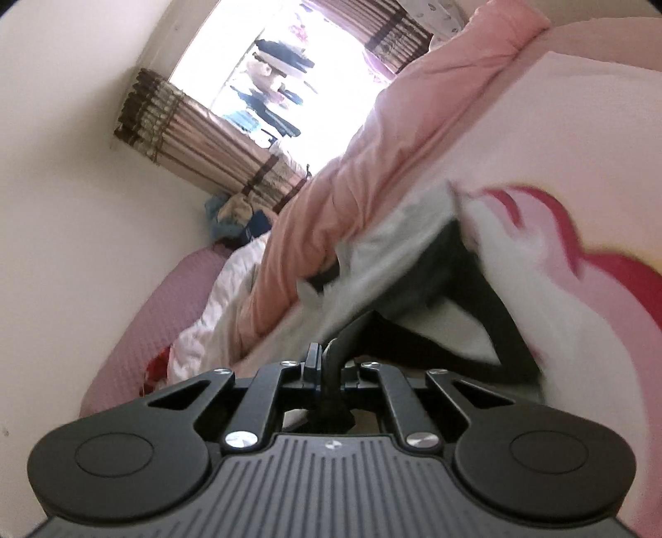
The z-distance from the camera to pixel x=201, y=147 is 235.8 cm.
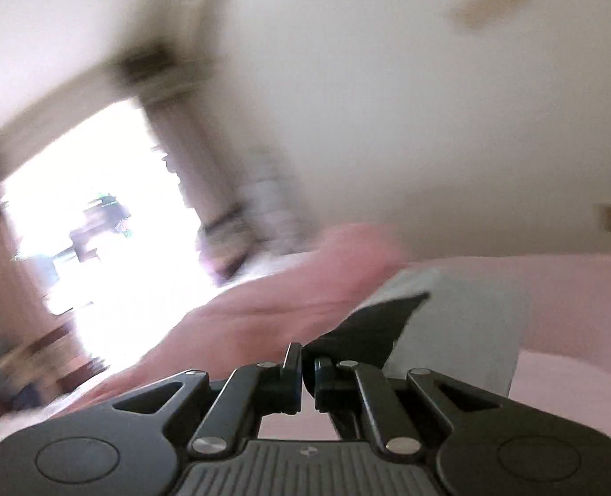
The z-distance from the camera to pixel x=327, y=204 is 195.1 cm.
